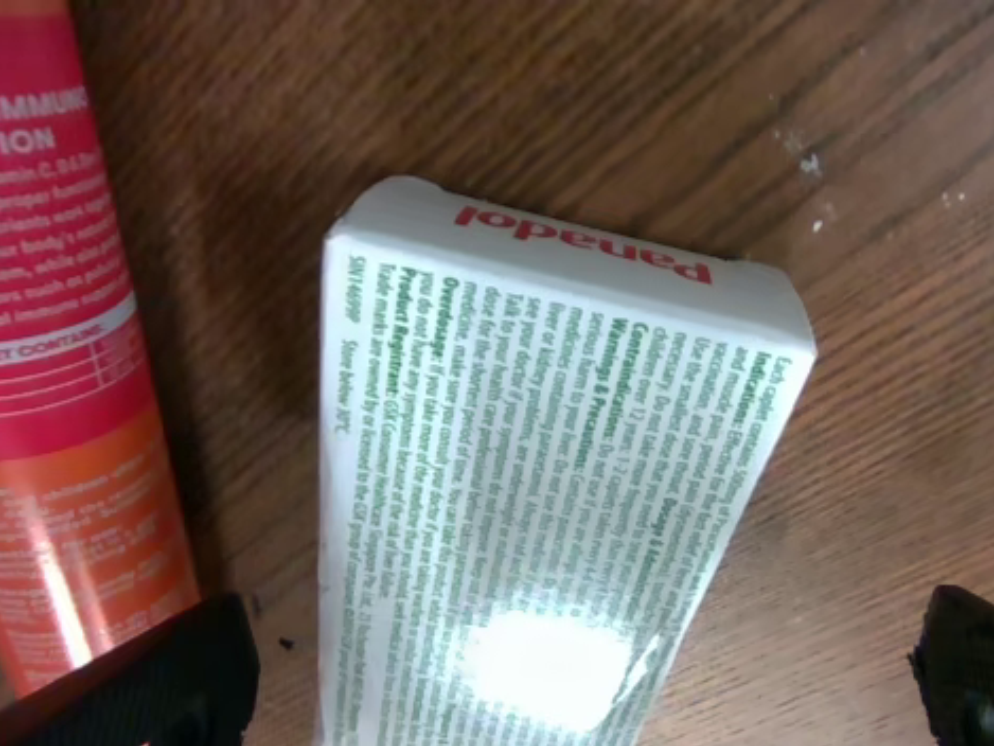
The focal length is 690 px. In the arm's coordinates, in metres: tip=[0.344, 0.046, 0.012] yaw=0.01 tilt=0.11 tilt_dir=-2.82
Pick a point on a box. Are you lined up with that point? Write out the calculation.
Box: pixel (547, 554)
Spot straight below the gripper: (587, 626)
Gap right in the image ≈ -0.005 m
Gap up in the image ≈ 0.017 m
Image right, in the arm's axes = (cos(yaw), sin(yaw)) = (cos(0.01), sin(0.01)) = (1.000, 0.010)
Image up, in the arm's axes = (-sin(yaw), cos(yaw)) = (-0.010, 1.000)
Move = gap right × image right + gap up × image up = -0.005 × (1.000, 0.010) + 0.017 × (-0.010, 1.000) = (-0.005, 0.017) m
Target = tip + move = (0.344, 0.046) + (-0.005, 0.017) = (0.339, 0.063) m
Length of the move = √((-0.005)² + 0.017²) = 0.018 m
Lined up (within 0.02 m)? 0.018 < 0.02, so yes
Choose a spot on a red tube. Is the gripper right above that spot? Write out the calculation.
Red tube: pixel (41, 363)
Spot straight below the gripper: (587, 626)
Gap right in the image ≈ -0.064 m
Gap up in the image ≈ 0.039 m
Image right, in the arm's axes = (cos(yaw), sin(yaw)) = (cos(0.01), sin(0.01)) = (1.000, 0.010)
Image up, in the arm's axes = (-sin(yaw), cos(yaw)) = (-0.010, 1.000)
Move = gap right × image right + gap up × image up = -0.064 × (1.000, 0.010) + 0.039 × (-0.010, 1.000) = (-0.064, 0.038) m
Target = tip + move = (0.344, 0.046) + (-0.064, 0.038) = (0.280, 0.084) m
Length of the move = √((-0.064)² + 0.038²) = 0.074 m
Lined up (within 0.02 m)? 0.074 ≥ 0.02, so no
